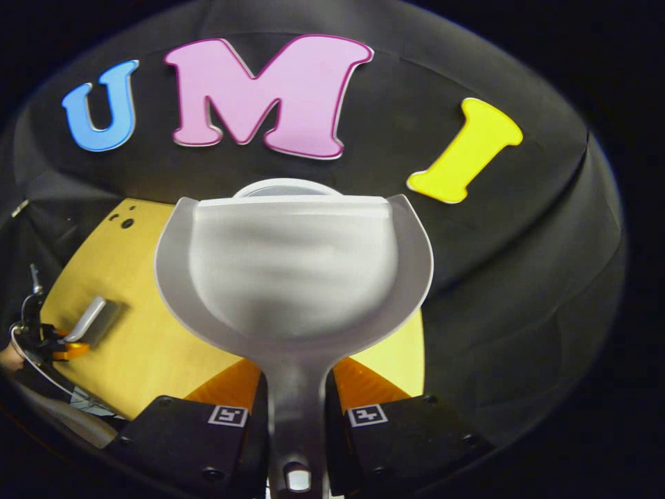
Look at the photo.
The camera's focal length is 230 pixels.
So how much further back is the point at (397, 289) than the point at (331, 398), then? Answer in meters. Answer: 0.078 meters
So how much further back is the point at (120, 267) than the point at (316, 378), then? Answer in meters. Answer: 0.320 meters
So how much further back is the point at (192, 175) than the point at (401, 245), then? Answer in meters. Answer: 0.277 meters
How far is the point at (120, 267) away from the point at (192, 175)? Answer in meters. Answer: 0.382 meters
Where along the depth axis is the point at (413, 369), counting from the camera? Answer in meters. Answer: 0.445 meters
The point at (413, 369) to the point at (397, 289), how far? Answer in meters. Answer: 0.439 meters
